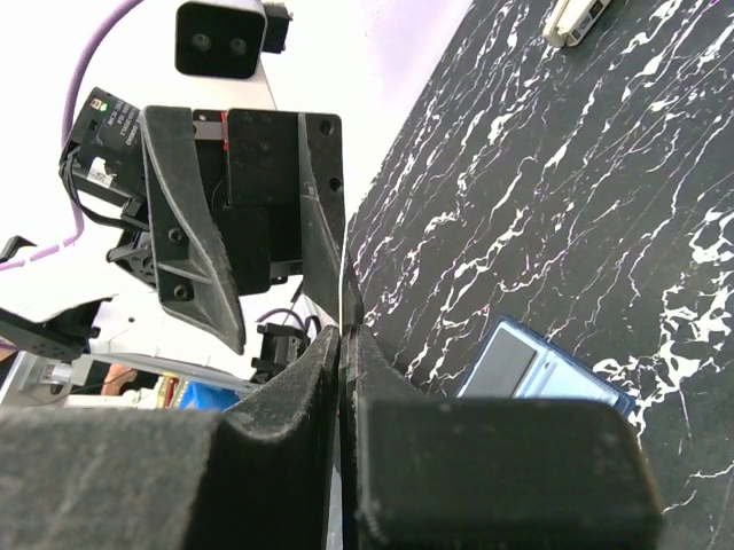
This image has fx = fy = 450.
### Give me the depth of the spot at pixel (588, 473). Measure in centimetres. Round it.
around 3 centimetres

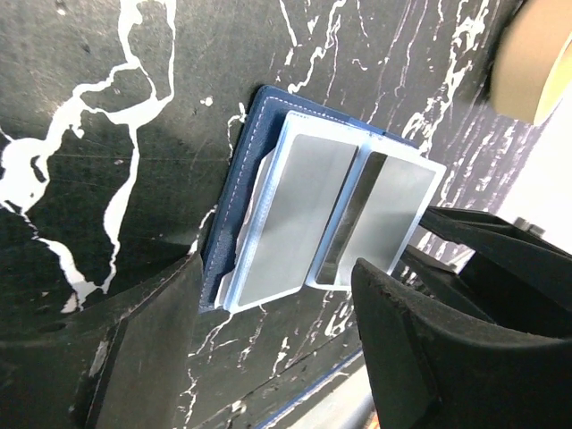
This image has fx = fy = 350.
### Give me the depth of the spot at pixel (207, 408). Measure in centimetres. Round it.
around 23 centimetres

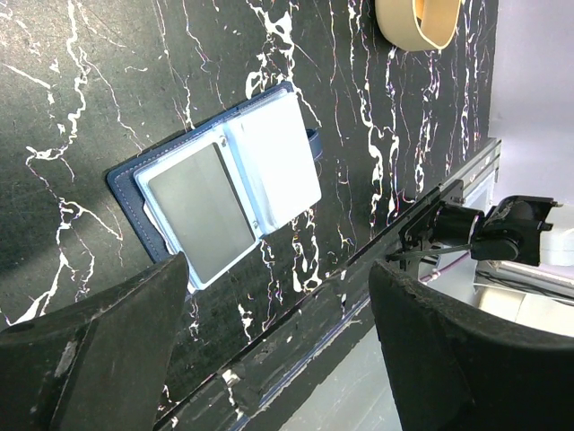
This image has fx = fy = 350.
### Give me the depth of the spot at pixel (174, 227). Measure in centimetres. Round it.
around 22 centimetres

